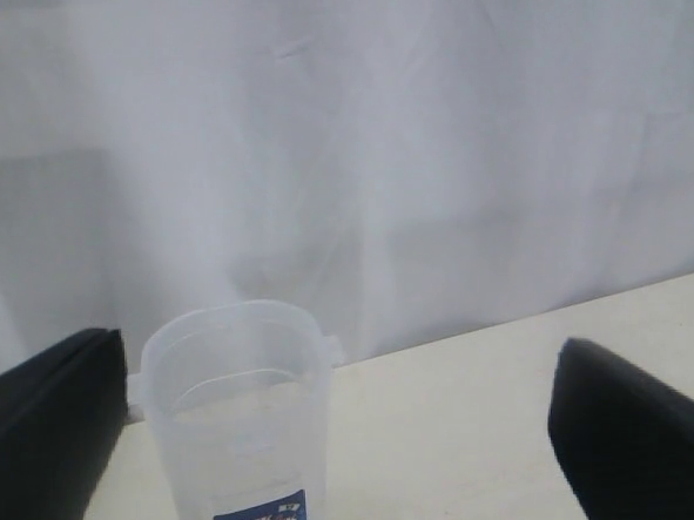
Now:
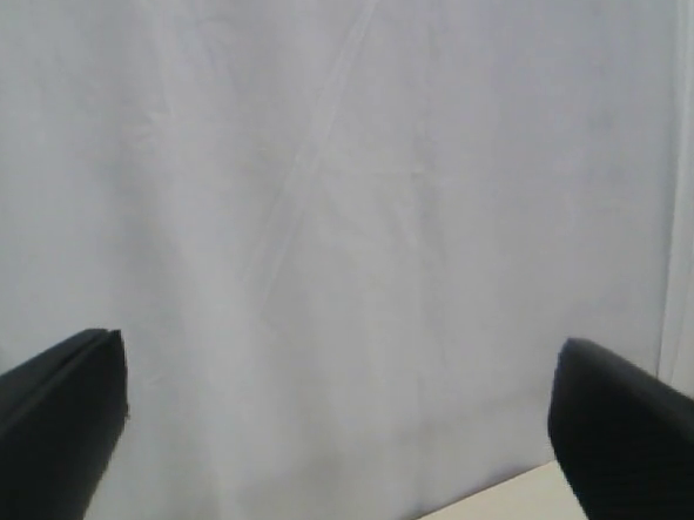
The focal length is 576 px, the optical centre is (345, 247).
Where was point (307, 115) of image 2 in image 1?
out of view
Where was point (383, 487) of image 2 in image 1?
[563, 257]
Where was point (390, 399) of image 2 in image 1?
[605, 138]
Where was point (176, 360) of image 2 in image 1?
[322, 16]
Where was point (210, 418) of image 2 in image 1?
[362, 124]
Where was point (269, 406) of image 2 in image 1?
[444, 121]
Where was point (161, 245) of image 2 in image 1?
out of view
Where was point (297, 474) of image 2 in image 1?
[463, 224]
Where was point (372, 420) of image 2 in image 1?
[574, 165]
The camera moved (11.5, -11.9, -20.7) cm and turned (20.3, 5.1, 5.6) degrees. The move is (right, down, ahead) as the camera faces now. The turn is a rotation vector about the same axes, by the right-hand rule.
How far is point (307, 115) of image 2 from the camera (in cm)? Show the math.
Match in image 1: out of view, so can't triangulate
Depth by eye ≈ 60.0 cm
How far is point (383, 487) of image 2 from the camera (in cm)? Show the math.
Match in image 1: (563, 257)
Lens distortion: small
With the camera's turn undone = (563, 257) rotated by (-20.3, -5.1, -5.6) degrees = (528, 447)
Shift in x = 528 - 383 = 145 px
Pixels from centre = 528 - 345 = 183 px
Depth = (focal length * move right - pixels from centre * move ahead) / shift = (576 * 11.5 - 183 * (-20.7)) / 145 = (6624 - (-3788.1)) / 145 = 10412.1 / 145 = 71.8 cm
